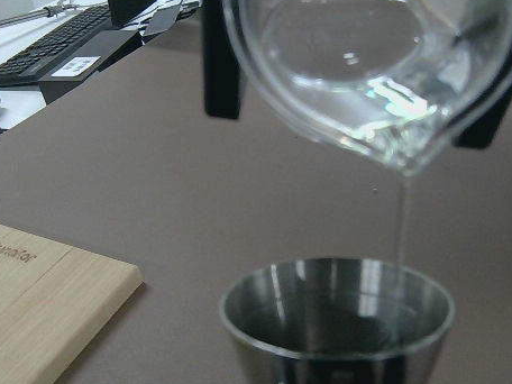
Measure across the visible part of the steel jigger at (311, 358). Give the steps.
True size: about 4.3 cm
Edges: (240, 358), (437, 358)
Size in the image = 437 - 240 = 197 px
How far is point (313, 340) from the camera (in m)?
0.138
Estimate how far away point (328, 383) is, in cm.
10.8
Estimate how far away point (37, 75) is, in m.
0.969
